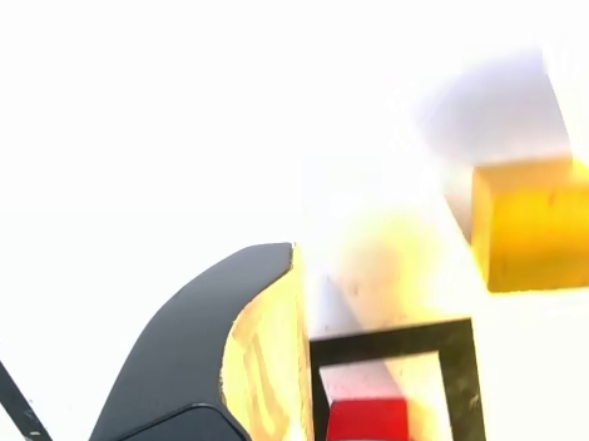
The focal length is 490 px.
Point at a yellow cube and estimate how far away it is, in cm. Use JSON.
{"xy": [543, 223], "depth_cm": 16.6}
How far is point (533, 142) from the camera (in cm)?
19.1
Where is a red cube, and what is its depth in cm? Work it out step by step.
Pixel: (367, 417)
Edge pixels: (328, 420), (407, 420)
Apparent span = 407 − 328 = 79 px
Actual span ≈ 4.0 cm
Distance = focal length × actual span / apparent span = 490 × 4.0 / 79 = 24.8 cm
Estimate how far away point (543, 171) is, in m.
0.180
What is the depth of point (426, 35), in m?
0.179
